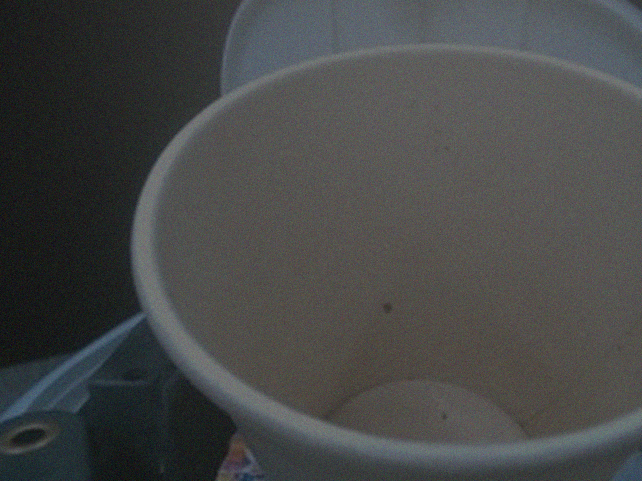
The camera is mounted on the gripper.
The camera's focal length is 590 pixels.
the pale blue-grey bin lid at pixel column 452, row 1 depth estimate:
16.5 centimetres
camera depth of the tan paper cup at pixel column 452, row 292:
12.9 centimetres
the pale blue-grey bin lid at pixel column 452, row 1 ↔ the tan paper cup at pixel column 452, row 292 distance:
8.7 centimetres
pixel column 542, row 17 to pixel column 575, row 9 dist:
0.9 centimetres
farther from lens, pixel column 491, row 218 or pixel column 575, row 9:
pixel column 575, row 9
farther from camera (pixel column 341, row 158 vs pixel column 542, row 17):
pixel column 542, row 17
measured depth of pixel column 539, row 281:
10.5 centimetres
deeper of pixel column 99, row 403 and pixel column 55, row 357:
pixel column 55, row 357
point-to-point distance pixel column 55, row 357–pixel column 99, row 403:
156.1 centimetres
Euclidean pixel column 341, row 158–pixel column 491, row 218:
3.1 centimetres
